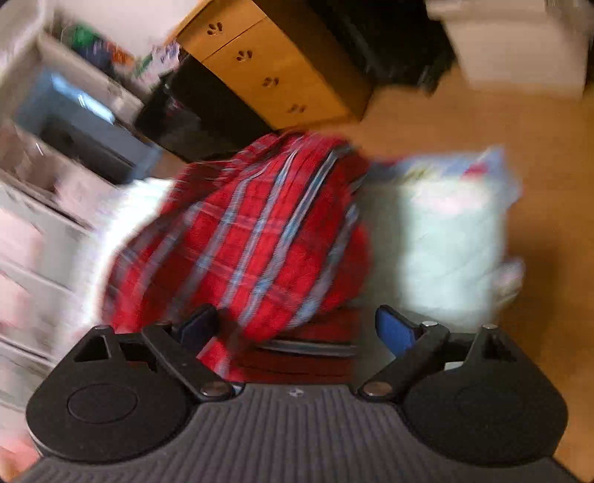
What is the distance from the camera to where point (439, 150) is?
692 mm

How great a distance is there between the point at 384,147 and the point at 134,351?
2.891ft

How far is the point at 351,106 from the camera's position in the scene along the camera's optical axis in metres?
0.869

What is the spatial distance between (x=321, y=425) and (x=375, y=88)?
3.731ft

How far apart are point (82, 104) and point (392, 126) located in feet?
12.621

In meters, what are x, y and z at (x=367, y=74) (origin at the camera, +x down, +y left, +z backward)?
(-0.623, -0.247, -0.860)

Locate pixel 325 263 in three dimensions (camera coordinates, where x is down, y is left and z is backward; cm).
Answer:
(0.9, -1.2, -13.1)

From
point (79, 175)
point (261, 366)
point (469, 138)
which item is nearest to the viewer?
point (261, 366)

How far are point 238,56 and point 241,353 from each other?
3.003 feet

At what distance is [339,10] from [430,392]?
2.908ft

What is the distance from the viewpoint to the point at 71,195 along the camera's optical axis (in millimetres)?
1606

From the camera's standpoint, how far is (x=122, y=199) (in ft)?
2.052

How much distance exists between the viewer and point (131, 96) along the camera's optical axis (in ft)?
5.576

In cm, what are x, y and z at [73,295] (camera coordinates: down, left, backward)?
(20.6, 93.9, -85.8)

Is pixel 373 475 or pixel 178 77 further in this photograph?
pixel 178 77

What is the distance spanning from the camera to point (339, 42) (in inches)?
29.36

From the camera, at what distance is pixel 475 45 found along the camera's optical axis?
0.508 m

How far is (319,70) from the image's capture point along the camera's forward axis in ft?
2.422

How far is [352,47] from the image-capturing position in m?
0.723

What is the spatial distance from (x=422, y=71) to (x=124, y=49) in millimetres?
2057

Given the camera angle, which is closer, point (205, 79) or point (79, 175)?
point (205, 79)

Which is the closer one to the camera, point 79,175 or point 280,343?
point 280,343

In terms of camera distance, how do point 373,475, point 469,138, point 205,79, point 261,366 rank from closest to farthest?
point 373,475, point 261,366, point 469,138, point 205,79
